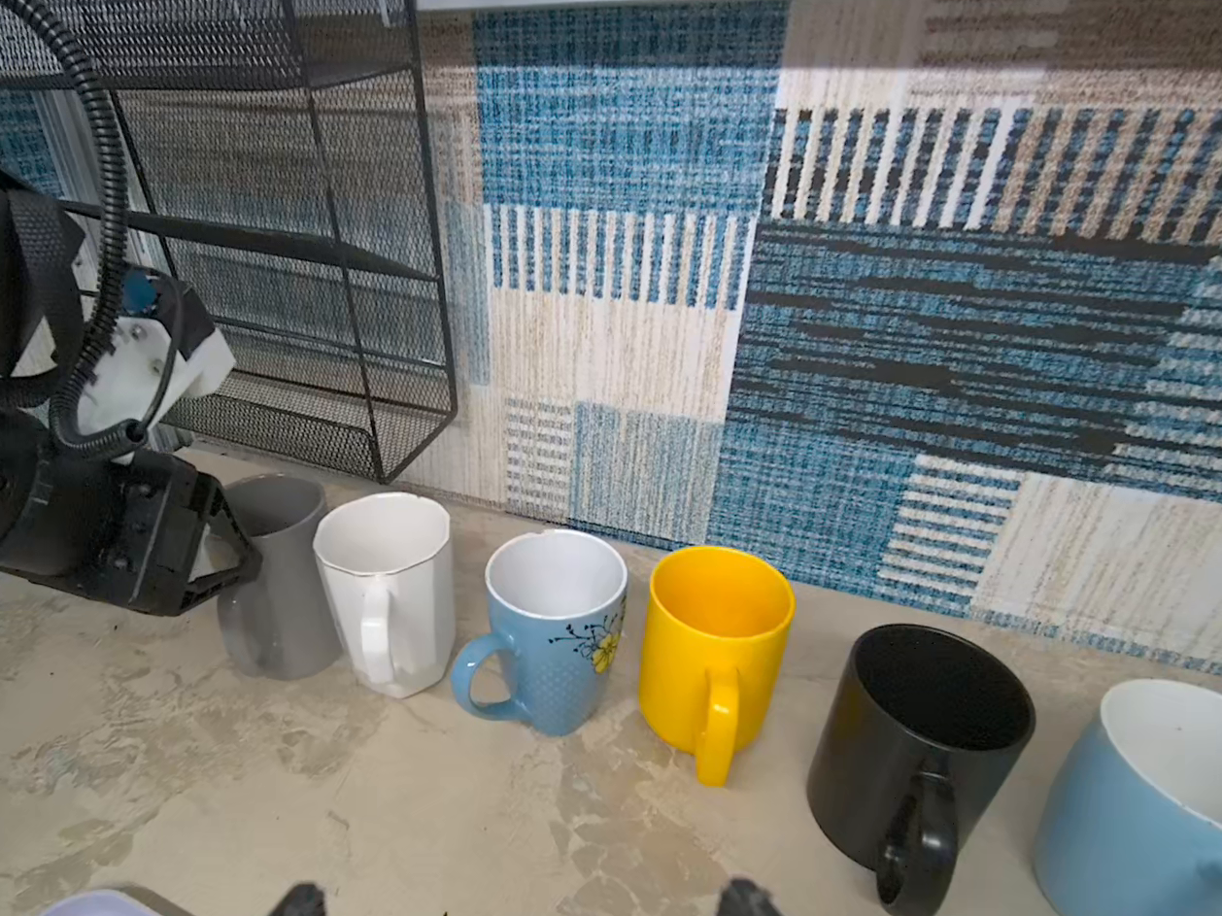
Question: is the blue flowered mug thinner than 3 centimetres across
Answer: no

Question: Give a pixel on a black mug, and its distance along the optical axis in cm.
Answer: column 911, row 743, 30 centimetres

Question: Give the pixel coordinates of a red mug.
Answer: not in frame

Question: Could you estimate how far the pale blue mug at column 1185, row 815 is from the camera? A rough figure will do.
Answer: about 26 centimetres

